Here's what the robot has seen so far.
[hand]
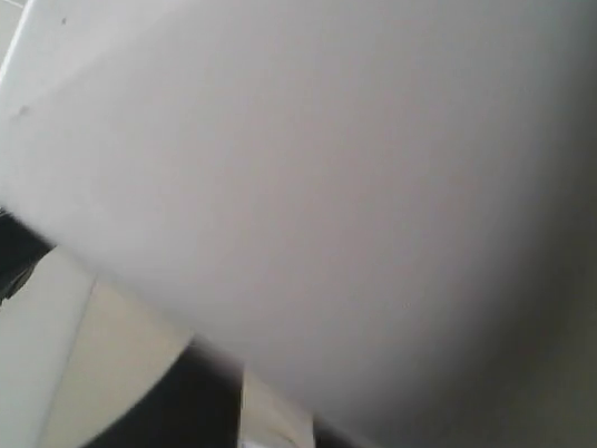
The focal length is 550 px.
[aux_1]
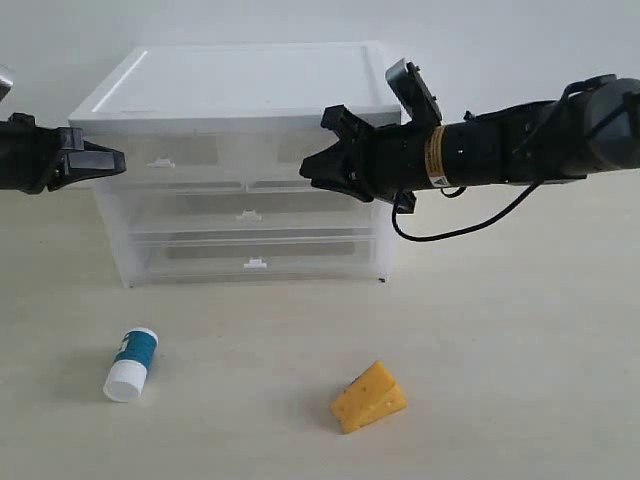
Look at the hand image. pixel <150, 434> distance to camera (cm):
6.9
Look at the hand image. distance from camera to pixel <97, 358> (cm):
72.0
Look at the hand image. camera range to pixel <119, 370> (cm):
64.1
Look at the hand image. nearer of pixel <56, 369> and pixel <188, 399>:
pixel <188, 399>
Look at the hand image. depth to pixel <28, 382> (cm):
81.6
